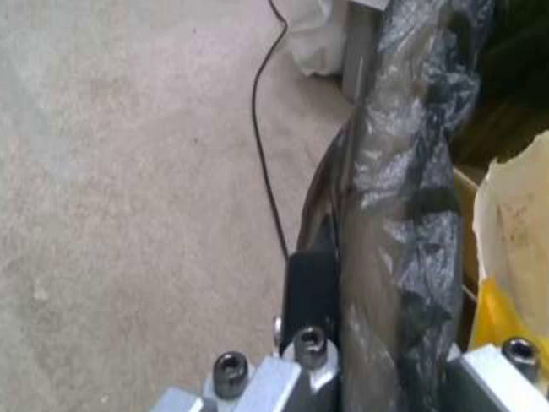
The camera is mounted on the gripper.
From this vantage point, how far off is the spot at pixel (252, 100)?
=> It's roughly 33.6 inches from the lens.
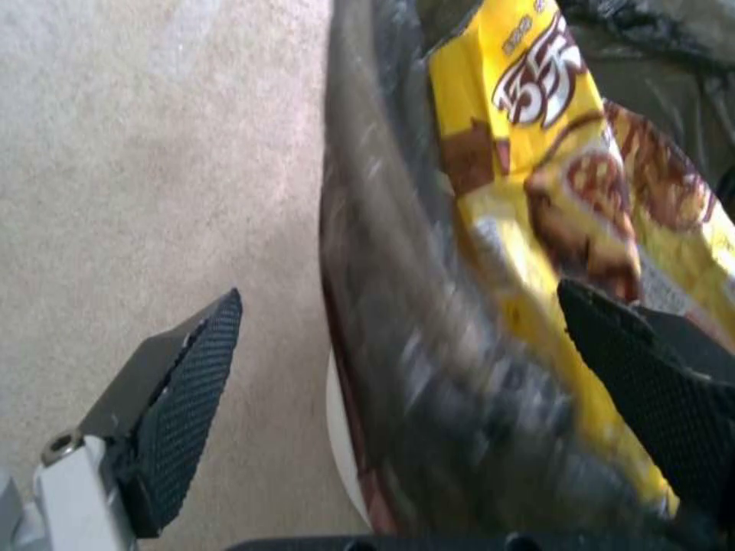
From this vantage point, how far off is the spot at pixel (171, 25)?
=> It's roughly 15.6 inches from the lens.
